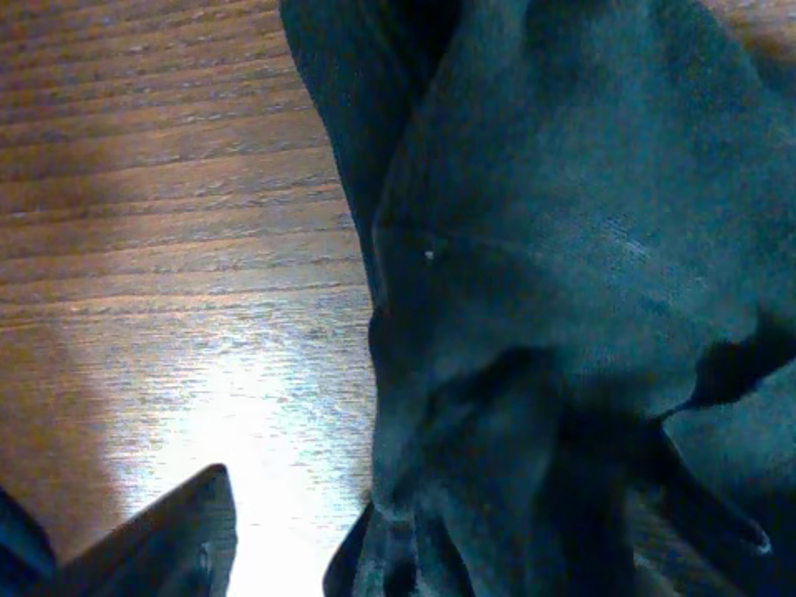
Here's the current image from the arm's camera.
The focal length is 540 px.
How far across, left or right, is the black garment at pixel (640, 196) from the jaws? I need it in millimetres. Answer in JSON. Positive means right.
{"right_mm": 39}
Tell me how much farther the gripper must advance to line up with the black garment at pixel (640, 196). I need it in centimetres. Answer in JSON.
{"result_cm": 2.3}
